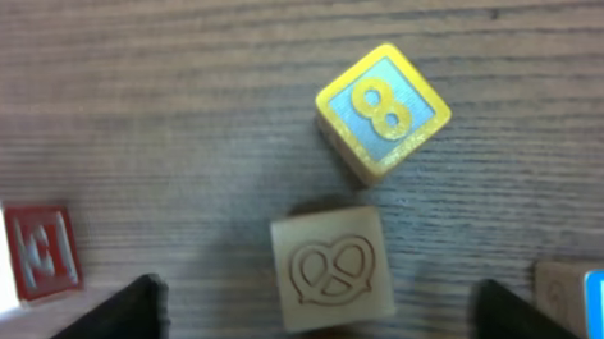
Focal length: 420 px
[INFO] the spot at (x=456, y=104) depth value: 14.5 cm
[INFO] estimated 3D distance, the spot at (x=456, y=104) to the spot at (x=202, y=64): 9.4 cm
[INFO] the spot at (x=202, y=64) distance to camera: 15.5 cm
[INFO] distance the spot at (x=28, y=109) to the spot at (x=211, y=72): 6.9 cm
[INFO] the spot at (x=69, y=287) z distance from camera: 14.0 cm
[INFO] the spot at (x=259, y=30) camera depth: 15.5 cm
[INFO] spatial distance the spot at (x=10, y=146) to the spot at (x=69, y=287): 5.8 cm
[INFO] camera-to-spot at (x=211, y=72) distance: 15.4 cm
